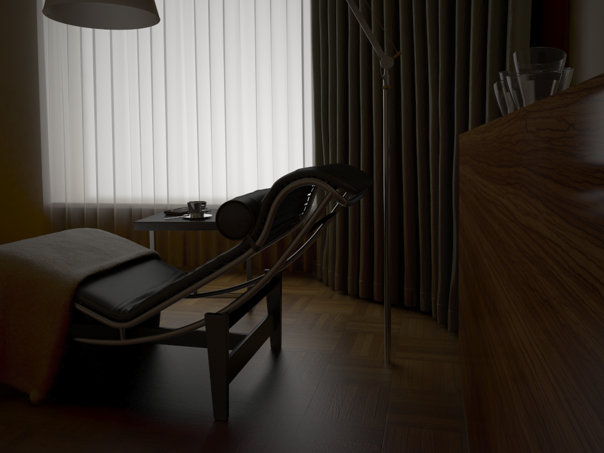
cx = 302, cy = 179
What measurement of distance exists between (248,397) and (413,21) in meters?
1.86

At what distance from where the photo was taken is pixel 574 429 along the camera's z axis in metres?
0.36

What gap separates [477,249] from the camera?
3.59 feet

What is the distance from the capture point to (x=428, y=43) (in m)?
2.48

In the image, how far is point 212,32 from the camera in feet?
11.6

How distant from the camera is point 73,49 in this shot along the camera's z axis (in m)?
3.81

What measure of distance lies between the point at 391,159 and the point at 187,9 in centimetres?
183

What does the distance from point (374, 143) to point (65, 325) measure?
1734 millimetres

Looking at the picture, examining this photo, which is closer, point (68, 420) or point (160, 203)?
point (68, 420)

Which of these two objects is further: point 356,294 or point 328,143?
point 328,143

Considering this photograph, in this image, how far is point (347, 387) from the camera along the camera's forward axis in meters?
1.87

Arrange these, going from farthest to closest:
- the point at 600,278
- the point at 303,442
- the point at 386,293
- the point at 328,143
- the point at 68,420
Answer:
the point at 328,143 > the point at 386,293 > the point at 68,420 > the point at 303,442 > the point at 600,278

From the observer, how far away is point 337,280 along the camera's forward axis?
3.07 meters

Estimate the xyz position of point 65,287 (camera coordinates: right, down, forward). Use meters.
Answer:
(-0.81, 0.37, 1.78)

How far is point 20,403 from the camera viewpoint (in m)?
1.79

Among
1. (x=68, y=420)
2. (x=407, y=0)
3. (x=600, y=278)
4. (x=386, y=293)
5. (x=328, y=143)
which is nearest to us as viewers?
(x=600, y=278)

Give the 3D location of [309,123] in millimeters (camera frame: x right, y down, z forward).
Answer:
(52, -367, 3414)

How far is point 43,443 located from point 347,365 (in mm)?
1075

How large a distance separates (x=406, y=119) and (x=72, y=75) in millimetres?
2538

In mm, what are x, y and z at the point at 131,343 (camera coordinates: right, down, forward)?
(-569, 548, 1742)

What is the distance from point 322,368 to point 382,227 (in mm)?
993

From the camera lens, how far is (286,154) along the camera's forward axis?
3.49 meters
